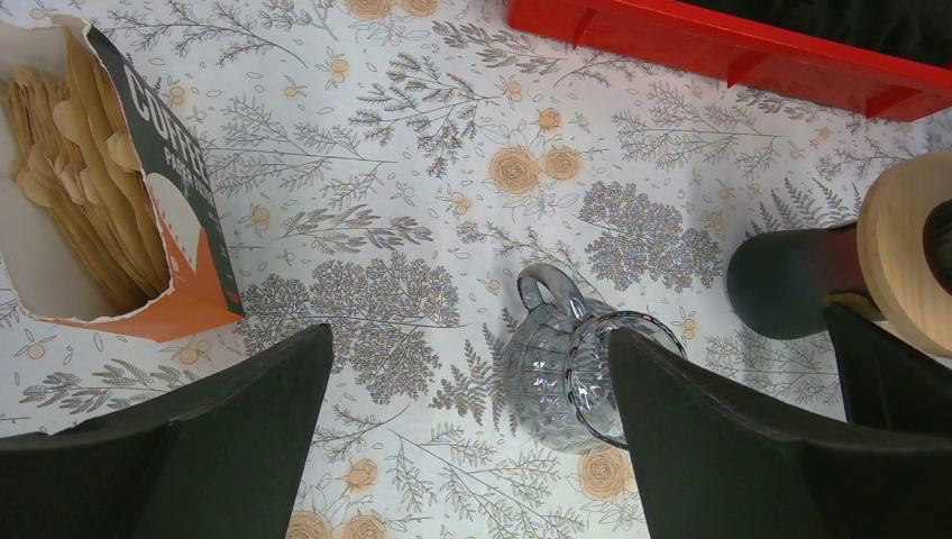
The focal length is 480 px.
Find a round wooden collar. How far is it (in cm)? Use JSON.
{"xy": [911, 190], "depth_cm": 26.9}
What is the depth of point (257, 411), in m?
0.100
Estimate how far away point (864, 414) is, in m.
0.302
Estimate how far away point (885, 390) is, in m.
0.291
